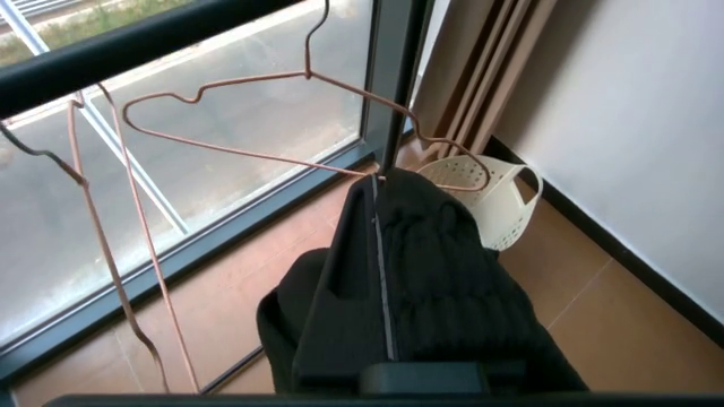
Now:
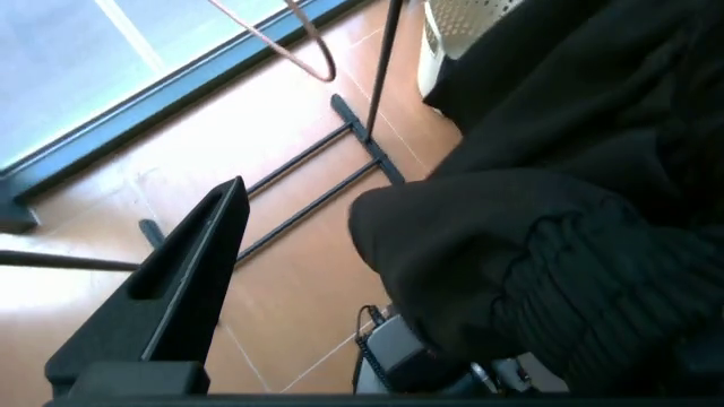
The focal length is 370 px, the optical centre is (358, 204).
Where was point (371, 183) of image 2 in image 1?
hidden
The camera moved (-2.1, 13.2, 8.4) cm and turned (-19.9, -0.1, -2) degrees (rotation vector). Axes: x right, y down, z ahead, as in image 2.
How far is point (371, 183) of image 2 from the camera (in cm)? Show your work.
In image 1: hidden, so can't triangulate
Depth: about 169.0 cm
